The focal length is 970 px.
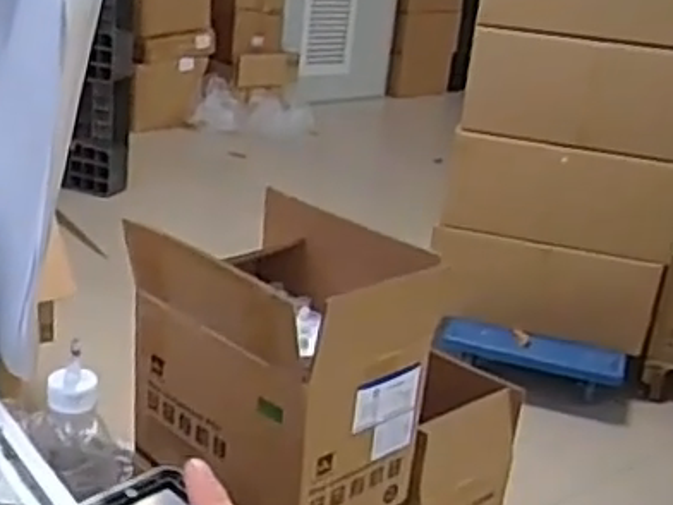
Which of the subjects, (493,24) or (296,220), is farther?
(493,24)

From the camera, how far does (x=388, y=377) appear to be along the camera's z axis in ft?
3.79

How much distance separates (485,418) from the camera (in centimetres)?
144.5

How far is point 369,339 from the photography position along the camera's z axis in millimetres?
1077

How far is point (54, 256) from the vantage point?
2.09 metres

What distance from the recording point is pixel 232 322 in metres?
1.11

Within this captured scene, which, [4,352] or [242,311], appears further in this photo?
[242,311]

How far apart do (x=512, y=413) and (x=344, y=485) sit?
0.37 metres

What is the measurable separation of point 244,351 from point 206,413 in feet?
0.45

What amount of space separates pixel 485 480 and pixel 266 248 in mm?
483

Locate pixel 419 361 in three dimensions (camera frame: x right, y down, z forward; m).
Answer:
(0.100, 0.133, 1.180)

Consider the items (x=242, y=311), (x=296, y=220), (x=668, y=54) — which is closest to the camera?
(x=242, y=311)

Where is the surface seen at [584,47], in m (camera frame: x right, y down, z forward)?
(0.661, -0.548, 2.676)

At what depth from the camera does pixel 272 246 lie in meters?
1.36

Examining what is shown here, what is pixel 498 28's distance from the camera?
9.375 ft

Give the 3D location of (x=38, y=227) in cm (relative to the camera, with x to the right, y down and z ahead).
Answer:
(-21.7, -1.8, 69.1)

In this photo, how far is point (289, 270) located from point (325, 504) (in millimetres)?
344

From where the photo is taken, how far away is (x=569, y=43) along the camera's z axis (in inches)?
105.19

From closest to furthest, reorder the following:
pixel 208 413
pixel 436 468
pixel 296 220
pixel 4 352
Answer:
pixel 4 352
pixel 208 413
pixel 296 220
pixel 436 468

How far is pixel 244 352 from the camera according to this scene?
3.682 feet

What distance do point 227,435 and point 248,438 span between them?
35mm

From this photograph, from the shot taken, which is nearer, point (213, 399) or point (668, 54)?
point (213, 399)

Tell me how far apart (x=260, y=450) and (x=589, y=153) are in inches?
74.84
